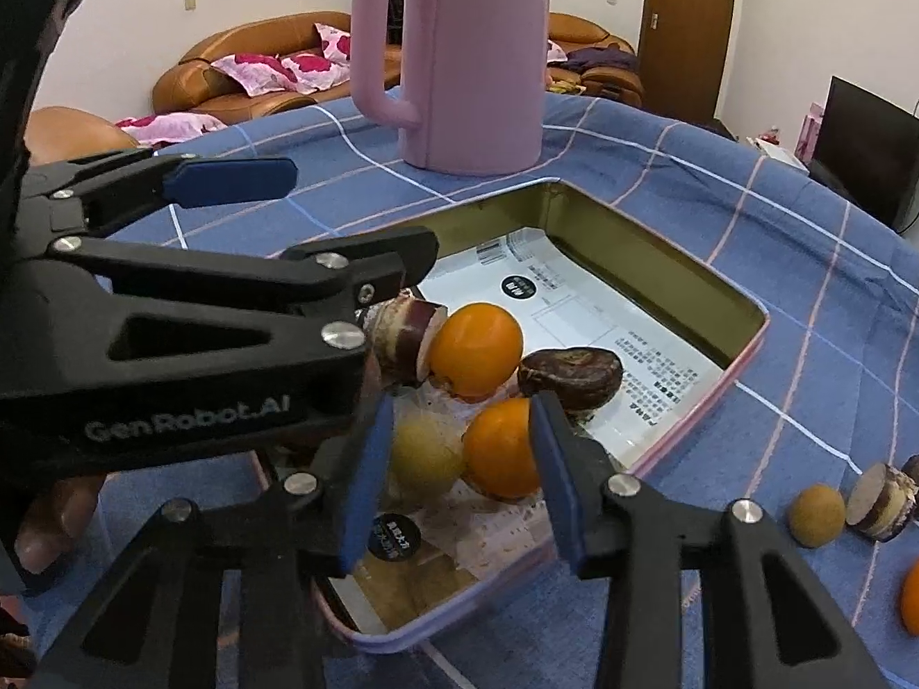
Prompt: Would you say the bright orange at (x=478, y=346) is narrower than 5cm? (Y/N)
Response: Y

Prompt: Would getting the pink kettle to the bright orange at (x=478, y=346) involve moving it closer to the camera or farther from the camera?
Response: closer

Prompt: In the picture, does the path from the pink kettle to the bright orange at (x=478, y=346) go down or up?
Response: down

